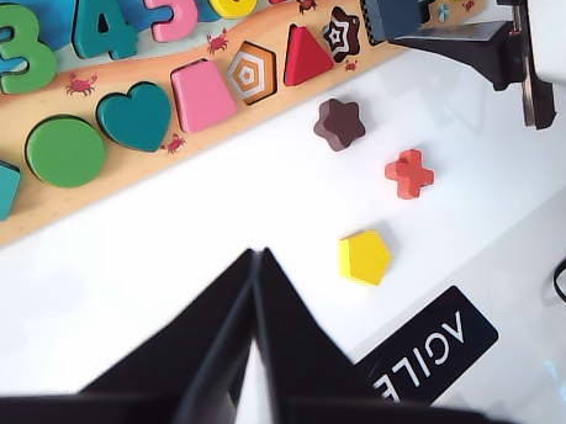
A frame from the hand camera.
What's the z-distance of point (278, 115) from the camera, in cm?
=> 32.8 cm
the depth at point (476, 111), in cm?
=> 41.2 cm
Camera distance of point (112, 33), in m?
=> 0.253 m
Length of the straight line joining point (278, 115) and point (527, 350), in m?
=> 0.299 m
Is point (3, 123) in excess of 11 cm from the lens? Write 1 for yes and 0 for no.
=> 1
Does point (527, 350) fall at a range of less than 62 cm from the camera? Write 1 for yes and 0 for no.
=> 1
